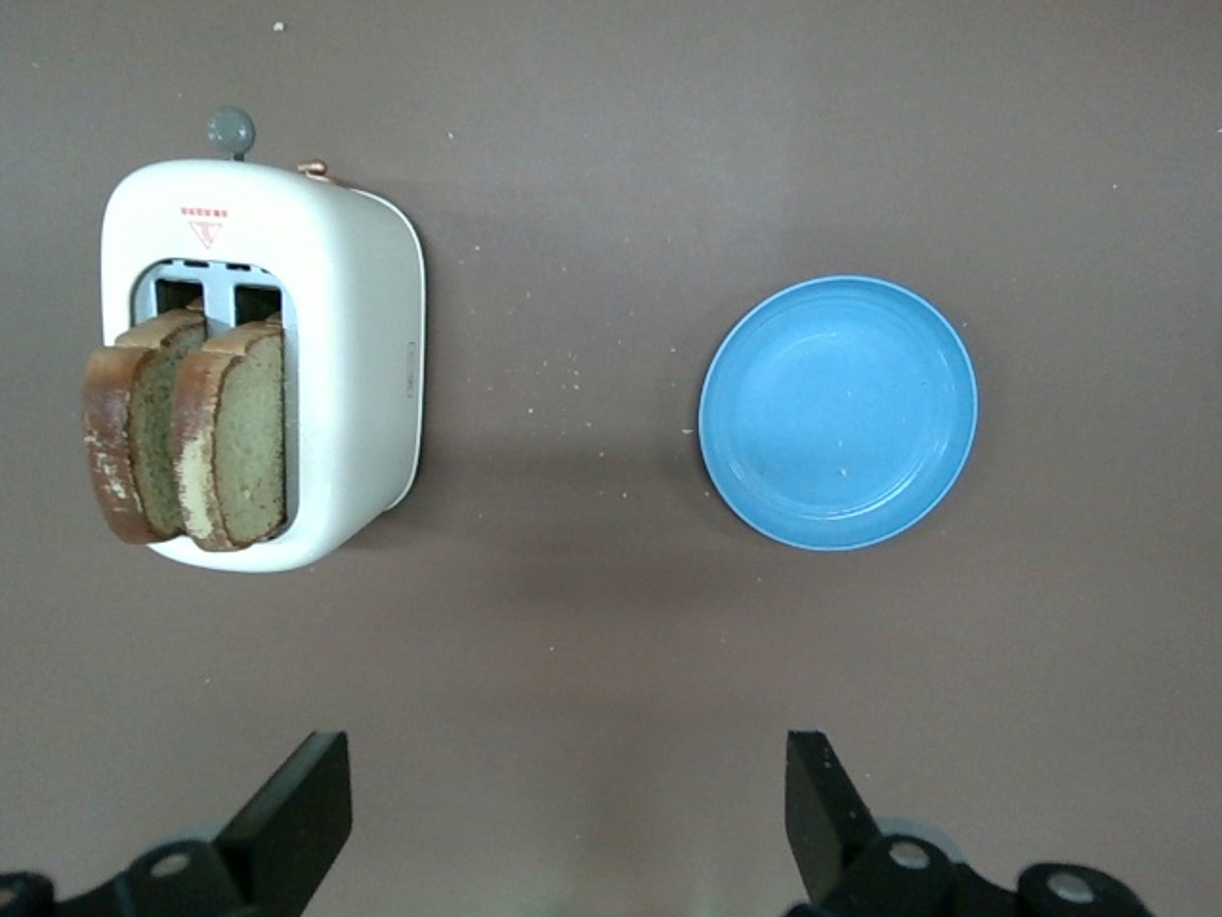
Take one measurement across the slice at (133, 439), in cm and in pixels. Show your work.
Real size: about 10.5 cm
Opposite edges: (122, 540), (148, 321)
Apparent size = sqrt((148 - 122)^2 + (540 - 321)^2) = 221 px
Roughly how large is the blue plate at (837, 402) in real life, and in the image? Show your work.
Real size: about 19.8 cm
Opposite edges: (699, 413), (976, 413)
Apparent size = 976 - 699 = 277 px
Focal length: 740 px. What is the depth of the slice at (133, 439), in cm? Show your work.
Depth = focal length * real size / apparent size = 740 * 10.5 / 221 = 35.2 cm
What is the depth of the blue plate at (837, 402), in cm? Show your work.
Depth = focal length * real size / apparent size = 740 * 19.8 / 277 = 52.9 cm
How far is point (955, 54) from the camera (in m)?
0.492
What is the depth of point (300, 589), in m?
0.589
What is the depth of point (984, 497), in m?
0.561
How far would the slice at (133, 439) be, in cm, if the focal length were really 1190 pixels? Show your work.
Depth = focal length * real size / apparent size = 1190 * 10.5 / 221 = 56.5 cm
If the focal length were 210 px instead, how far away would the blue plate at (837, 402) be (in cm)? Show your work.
Depth = focal length * real size / apparent size = 210 * 19.8 / 277 = 15.0 cm
